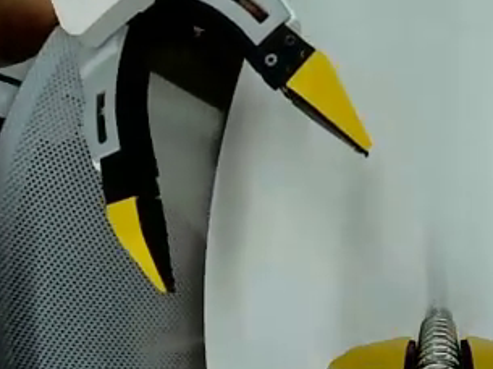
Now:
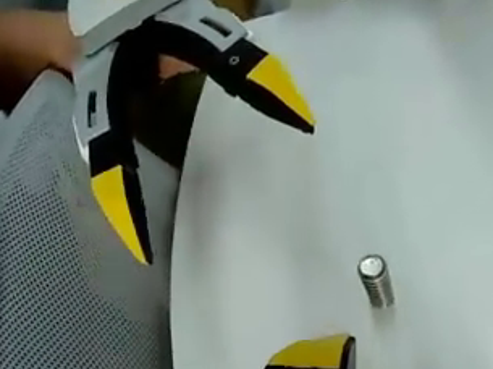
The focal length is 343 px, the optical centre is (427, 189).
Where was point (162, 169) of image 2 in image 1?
[202, 110]
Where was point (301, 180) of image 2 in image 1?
[360, 155]
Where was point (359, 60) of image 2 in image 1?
[449, 6]
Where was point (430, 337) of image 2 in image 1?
out of view
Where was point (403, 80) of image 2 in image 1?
out of view
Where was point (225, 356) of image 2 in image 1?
[255, 337]
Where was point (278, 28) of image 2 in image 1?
out of view
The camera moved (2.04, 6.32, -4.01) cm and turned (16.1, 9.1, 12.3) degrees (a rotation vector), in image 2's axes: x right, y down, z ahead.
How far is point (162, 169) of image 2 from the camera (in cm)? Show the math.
In image 1: (202, 110)
Lens distortion: too large to triangulate
Depth by eye: about 25.0 cm
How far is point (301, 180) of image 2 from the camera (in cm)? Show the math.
In image 1: (360, 155)
Lens distortion: too large to triangulate
Depth by eye: about 26.5 cm
